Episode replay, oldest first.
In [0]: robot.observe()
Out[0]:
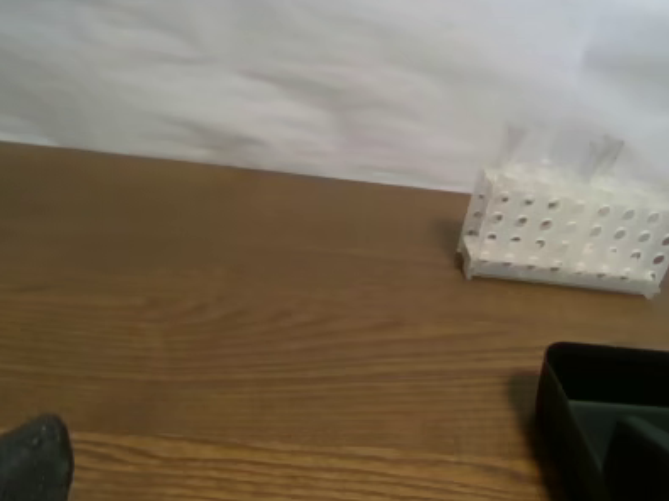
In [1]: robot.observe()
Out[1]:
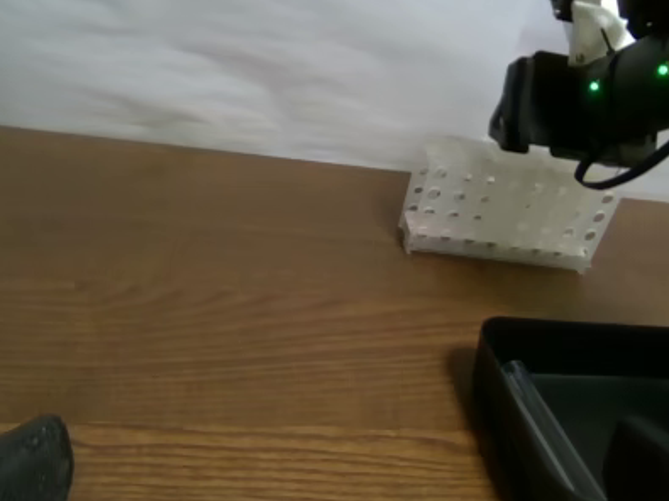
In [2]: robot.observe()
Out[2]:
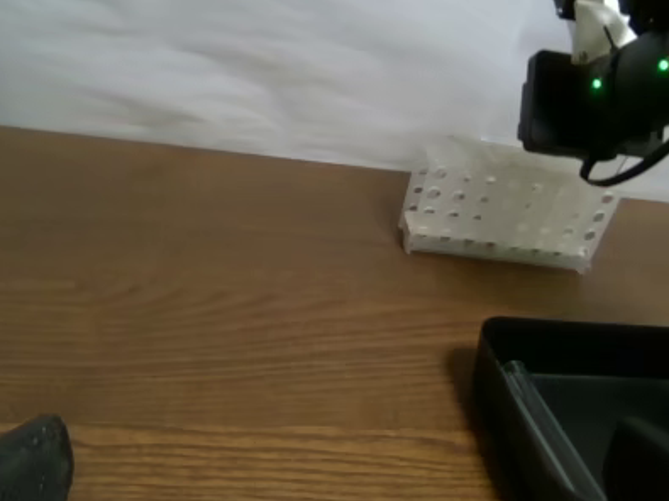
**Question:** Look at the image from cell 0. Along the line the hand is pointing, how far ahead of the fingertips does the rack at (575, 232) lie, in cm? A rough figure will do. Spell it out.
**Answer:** Thirty-six centimetres.

